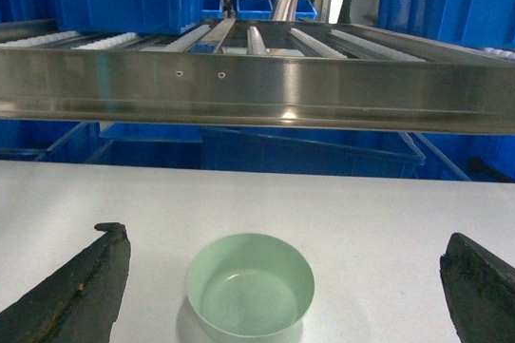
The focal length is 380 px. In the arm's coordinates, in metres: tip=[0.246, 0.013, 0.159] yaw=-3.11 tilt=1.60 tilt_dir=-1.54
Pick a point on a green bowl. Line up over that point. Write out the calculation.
Green bowl: at (251, 291)
Going straight down, the gripper lands: below the image
Gap right in the image ≈ -0.008 m
Gap up in the image ≈ 0.205 m
Image right, in the arm's axes = (cos(yaw), sin(yaw)) = (cos(-3.11), sin(-3.11)) = (-1.000, -0.032)
Image up, in the arm's axes = (-sin(yaw), cos(yaw)) = (0.032, -1.000)
Move = gap right * image right + gap up * image up = -0.008 * (-1.000, -0.032) + 0.205 * (0.032, -1.000) = (0.015, -0.205) m
Goal = tip + move = (0.246, 0.013) + (0.015, -0.205) = (0.261, -0.192) m
Length of the move = sqrt(0.015^2 + (-0.205)^2) = 0.206 m
Lined up to begin with (within 0.02 m)? 0.206 >= 0.02, so no
